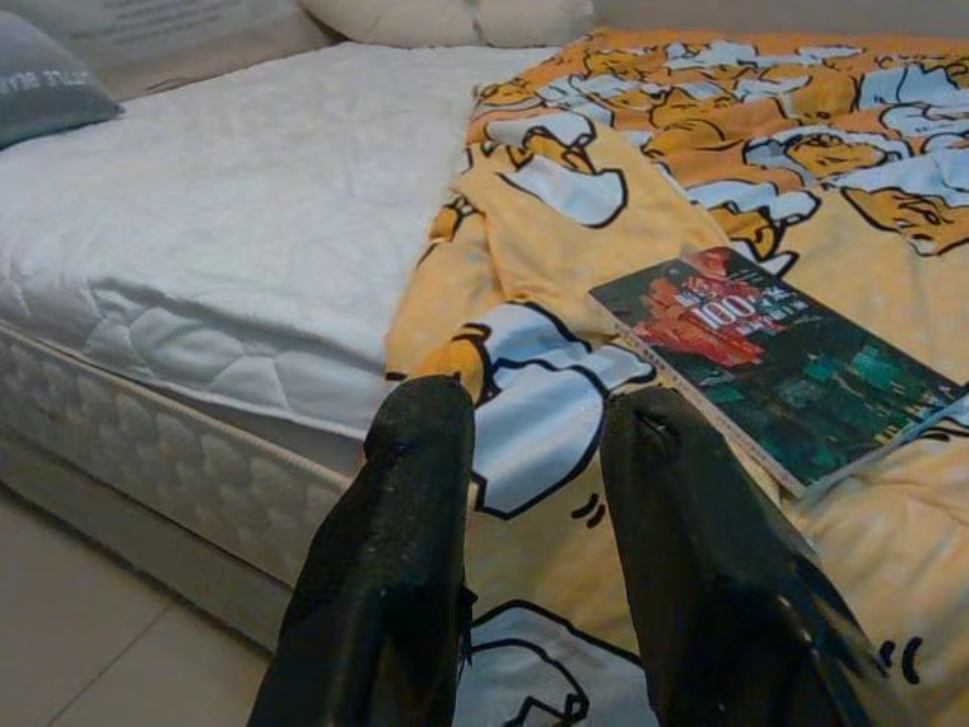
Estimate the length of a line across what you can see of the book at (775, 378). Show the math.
Physical size ≈ 20.3 cm
Edges: (613, 281), (892, 449)
Apparent size = √((892 − 613)² + (449 − 281)²) = 326 px
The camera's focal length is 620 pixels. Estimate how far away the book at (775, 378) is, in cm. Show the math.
Distance from the camera = focal length × physical size ÷ apparent size = 620 × 20.3 ÷ 326 = 38.6 cm
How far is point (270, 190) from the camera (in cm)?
75.6
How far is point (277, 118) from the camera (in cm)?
102.5
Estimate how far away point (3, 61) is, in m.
0.916
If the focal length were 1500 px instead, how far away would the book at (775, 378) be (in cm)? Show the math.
Distance from the camera = focal length × physical size ÷ apparent size = 1500 × 20.3 ÷ 326 = 93.4 cm
